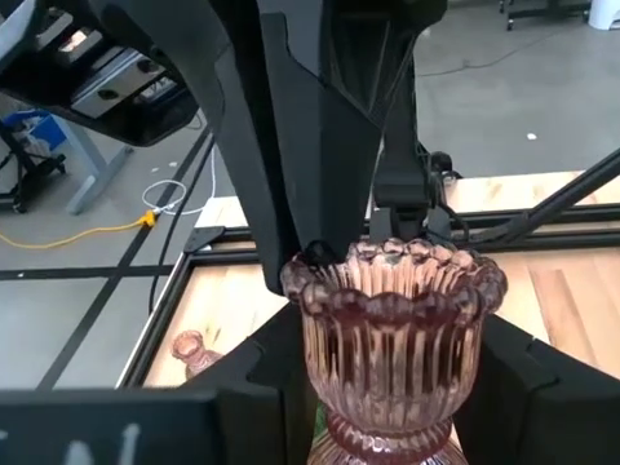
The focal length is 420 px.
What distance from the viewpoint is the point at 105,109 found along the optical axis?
149 millimetres

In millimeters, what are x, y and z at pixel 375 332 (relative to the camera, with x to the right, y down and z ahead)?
(11, 16, 66)

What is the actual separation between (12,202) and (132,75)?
3.04m

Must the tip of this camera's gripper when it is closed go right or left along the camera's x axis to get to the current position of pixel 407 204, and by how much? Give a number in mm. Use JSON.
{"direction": "right", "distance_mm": 110}

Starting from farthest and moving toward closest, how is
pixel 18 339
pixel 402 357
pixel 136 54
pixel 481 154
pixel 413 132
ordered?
pixel 481 154, pixel 18 339, pixel 413 132, pixel 136 54, pixel 402 357

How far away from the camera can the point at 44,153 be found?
9.505 feet

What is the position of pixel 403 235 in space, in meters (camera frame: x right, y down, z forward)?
(0.139, 0.005, 0.608)

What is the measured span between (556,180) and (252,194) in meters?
0.75

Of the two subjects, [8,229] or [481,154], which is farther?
[8,229]

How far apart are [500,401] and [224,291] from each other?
2.082 feet

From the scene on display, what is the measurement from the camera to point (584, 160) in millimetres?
2010

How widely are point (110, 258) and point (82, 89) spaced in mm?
2271

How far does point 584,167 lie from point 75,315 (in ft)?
8.27

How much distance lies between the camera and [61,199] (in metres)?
2.73

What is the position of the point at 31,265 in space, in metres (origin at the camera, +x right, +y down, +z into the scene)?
(-1.454, 0.174, 2.294)

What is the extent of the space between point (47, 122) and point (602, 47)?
13.032 ft

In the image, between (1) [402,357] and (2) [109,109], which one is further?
(2) [109,109]

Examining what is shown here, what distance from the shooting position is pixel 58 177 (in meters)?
2.95

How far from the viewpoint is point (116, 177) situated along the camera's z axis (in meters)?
2.81

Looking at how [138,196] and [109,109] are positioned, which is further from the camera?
[138,196]

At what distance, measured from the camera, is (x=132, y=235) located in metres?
2.32

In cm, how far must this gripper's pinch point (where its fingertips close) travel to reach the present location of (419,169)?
43.2

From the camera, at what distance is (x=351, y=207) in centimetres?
8.2

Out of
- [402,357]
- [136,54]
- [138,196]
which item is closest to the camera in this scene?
[402,357]

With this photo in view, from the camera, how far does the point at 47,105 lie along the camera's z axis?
0.14 meters

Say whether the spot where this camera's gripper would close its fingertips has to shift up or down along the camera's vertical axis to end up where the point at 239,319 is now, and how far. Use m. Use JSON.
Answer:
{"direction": "down", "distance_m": 0.109}

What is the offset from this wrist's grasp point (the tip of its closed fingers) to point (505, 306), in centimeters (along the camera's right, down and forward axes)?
(24.5, 8.0, 43.3)
